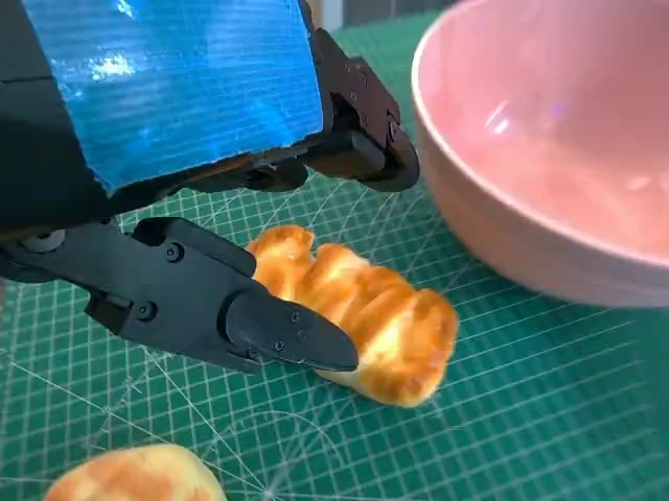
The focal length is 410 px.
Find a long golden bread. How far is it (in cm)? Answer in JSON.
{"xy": [388, 314], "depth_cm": 18.1}
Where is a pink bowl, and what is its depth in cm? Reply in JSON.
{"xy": [544, 157], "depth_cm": 27.4}
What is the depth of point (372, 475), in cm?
18.5
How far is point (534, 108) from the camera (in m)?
0.269
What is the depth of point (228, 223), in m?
0.264
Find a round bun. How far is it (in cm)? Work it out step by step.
Position in the image: (131, 476)
Endpoints: (67, 472), (212, 472)
Size in the image = 212 - 67 = 145 px
Physical size ≈ 5.2 cm
Distance = focal length * physical size / size in the image = 410 * 5.2 / 145 = 14.7 cm
